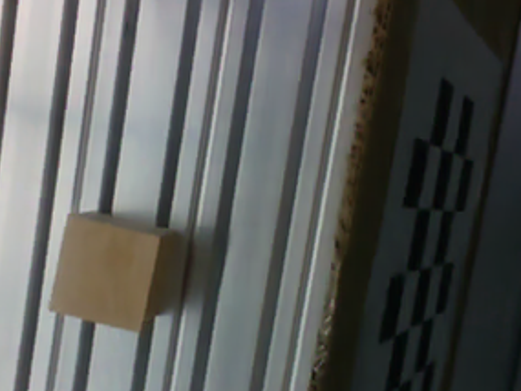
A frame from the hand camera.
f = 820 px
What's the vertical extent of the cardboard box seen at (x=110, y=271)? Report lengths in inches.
2.4
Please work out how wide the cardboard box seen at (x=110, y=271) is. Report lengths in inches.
2.4
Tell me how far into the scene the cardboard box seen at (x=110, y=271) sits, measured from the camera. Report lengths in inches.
19.4
